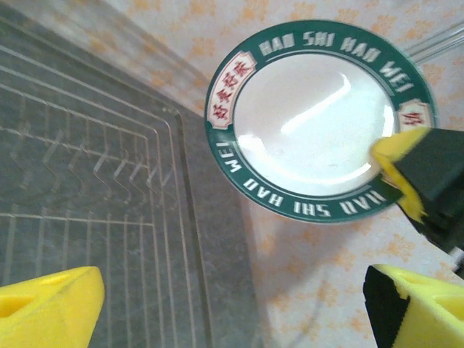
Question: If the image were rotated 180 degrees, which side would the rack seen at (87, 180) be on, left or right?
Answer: right

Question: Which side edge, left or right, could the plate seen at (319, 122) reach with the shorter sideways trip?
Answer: right

